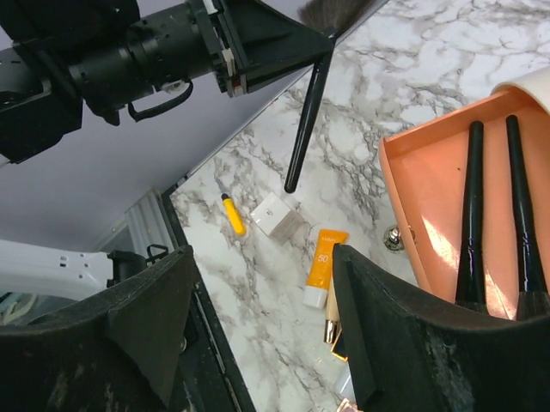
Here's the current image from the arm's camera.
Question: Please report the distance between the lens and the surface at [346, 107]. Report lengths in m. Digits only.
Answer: 0.608

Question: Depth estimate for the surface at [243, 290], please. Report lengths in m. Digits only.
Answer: 0.549

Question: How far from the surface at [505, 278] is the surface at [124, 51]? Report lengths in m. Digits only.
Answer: 0.324

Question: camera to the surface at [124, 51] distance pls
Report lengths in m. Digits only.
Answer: 0.254

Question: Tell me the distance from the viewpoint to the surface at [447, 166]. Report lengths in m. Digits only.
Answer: 0.288

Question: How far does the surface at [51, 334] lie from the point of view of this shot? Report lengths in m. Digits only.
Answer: 0.055

